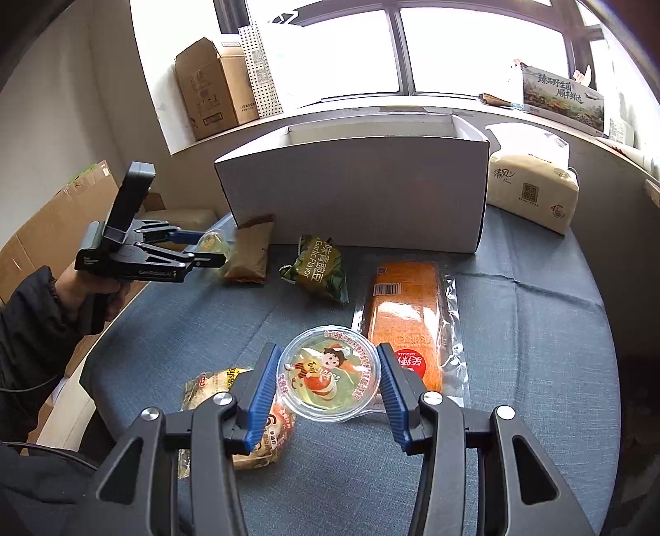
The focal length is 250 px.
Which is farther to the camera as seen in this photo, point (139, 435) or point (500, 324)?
point (500, 324)

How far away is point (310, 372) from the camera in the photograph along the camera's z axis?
110 mm

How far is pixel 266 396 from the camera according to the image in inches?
3.52

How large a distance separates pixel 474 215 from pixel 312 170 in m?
0.163

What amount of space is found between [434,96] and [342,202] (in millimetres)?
860

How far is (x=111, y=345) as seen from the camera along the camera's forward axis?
0.773ft

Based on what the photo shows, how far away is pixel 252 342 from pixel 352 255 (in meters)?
0.137

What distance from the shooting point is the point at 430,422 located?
0.068m

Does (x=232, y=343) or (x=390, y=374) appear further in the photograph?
(x=232, y=343)

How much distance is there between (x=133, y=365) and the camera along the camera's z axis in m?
0.208

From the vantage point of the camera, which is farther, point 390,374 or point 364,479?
point 364,479

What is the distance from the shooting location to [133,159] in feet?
2.765

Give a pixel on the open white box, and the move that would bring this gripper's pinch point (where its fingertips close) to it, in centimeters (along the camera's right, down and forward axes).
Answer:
[351,198], offset (2.5, -12.2, 10.9)

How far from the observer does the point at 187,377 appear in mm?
191

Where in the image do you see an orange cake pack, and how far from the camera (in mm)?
(406, 317), 181 mm

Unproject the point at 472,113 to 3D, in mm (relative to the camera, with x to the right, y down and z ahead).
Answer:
(262, -305, 314)

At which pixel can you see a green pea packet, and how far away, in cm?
(319, 268), 21.8 cm

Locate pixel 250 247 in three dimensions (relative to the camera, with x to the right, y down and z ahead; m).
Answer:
(-0.085, -0.043, 0.277)

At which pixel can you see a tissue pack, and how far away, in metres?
[532,185], 0.227 metres

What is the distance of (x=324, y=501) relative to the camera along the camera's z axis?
109mm

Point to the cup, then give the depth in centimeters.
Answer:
(212,243), 29.1 centimeters

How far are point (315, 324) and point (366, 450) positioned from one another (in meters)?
0.111
